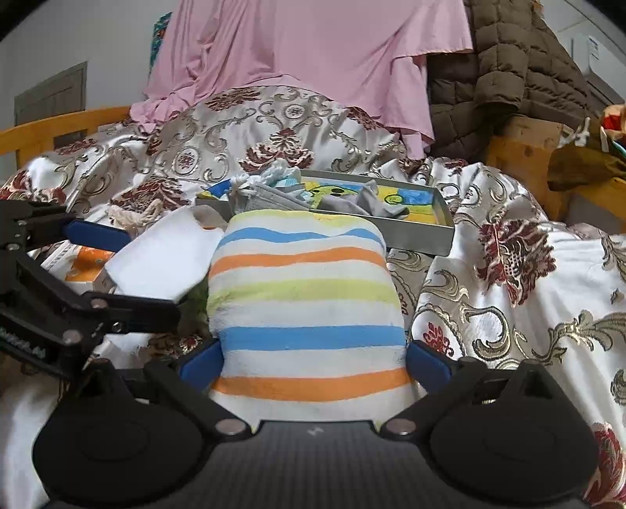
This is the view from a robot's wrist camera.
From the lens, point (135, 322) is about 11.6 centimeters away.
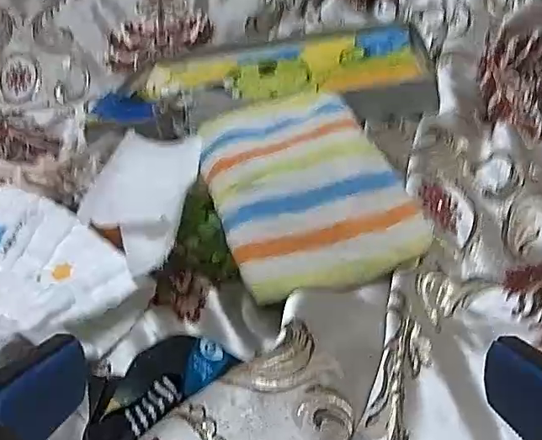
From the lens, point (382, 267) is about 36.2 centimeters away.
